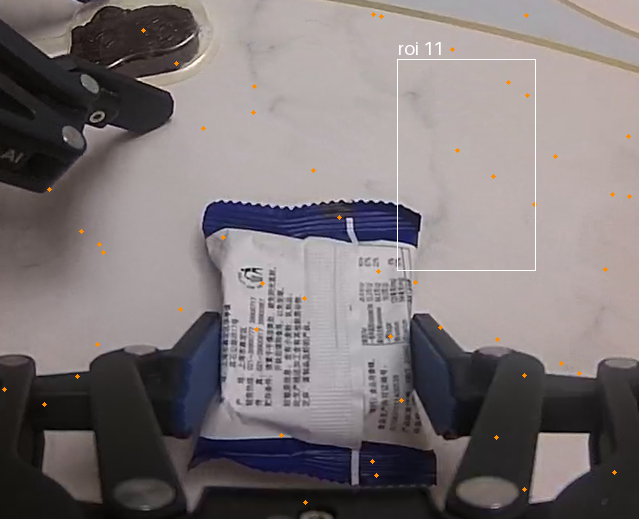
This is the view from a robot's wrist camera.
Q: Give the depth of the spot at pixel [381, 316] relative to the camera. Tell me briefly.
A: The spot at pixel [381, 316] sits about 15 centimetres away.
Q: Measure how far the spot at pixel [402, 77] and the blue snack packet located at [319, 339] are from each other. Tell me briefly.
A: It comes to 11 centimetres.
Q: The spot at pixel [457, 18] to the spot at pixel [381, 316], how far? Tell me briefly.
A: Roughly 14 centimetres in a straight line.
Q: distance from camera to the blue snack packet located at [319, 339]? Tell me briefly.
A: The blue snack packet located at [319, 339] sits about 14 centimetres away.
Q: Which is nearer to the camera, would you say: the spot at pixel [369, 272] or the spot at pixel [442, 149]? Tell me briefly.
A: The spot at pixel [369, 272] is nearer.
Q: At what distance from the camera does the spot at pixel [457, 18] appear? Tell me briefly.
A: That's 22 centimetres.
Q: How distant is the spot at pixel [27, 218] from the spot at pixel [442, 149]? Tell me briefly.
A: They're about 15 centimetres apart.
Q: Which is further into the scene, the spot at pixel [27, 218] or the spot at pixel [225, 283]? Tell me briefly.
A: The spot at pixel [27, 218] is further.
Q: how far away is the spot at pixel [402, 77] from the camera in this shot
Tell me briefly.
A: Maybe 21 centimetres.
